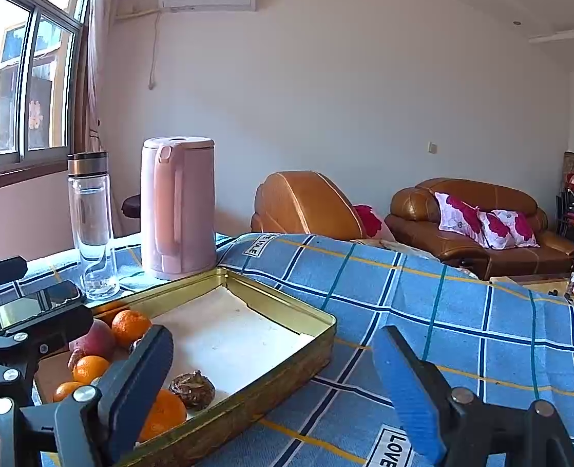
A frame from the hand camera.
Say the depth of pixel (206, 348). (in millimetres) 323
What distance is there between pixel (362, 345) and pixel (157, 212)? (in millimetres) 320
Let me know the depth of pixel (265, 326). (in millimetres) 375
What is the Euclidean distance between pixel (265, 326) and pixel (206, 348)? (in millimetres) 81
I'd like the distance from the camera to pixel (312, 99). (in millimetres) 2430
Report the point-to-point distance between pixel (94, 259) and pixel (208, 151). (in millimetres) 243
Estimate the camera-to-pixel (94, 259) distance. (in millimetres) 396
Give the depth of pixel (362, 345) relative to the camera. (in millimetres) 356
